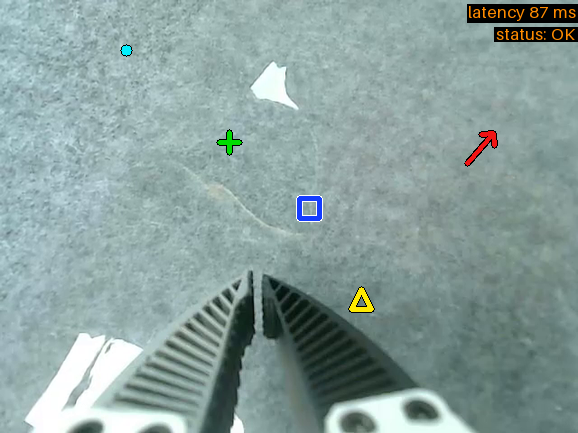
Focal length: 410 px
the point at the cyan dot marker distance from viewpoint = 6.6 inches.
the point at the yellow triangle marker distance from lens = 5.6 inches.
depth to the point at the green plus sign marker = 6.2 inches.
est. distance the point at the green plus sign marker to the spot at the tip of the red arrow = 4.0 inches.
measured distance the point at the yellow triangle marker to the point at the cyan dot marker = 5.4 inches.
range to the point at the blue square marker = 6.0 inches.
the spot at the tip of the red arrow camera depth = 6.1 inches.
